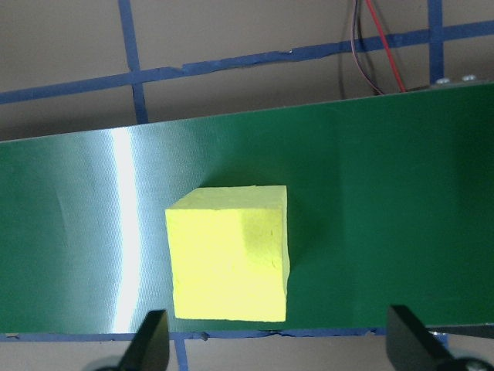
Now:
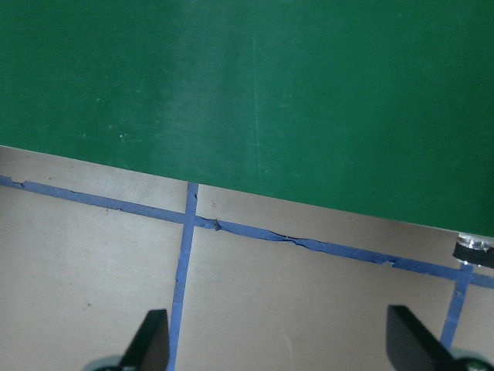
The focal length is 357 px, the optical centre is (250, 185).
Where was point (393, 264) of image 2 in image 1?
[375, 333]
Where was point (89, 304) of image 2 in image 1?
out of view
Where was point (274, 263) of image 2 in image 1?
[267, 357]
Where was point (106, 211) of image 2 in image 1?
[100, 344]
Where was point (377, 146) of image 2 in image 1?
[320, 266]
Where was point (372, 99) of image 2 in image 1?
[303, 226]
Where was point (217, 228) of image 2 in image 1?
[205, 337]
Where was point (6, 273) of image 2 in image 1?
out of view
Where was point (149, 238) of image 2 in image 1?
hidden
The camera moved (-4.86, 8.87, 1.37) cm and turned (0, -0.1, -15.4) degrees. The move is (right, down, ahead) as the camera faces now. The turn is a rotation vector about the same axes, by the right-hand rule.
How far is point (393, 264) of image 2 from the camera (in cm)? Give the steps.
In image 1: (375, 333)
Lens distortion: small
Corrected for the turn = (375, 333) rotated by (0, 0.1, 15.4) degrees = (332, 361)
Disparity in y = 361 - 264 = 97 px
Pixels from centre = 361 - 185 = 176 px
Depth = (focal length * move down - pixels from centre * move ahead) / disparity = (357 * 8.87 - 176 * 1.37) / 97 = (3166.59 - 241.12) / 97 = 2925.47 / 97 = 30.2 cm
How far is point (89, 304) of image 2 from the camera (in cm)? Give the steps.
In image 1: out of view, so can't triangulate
Depth ≈ 36.4 cm
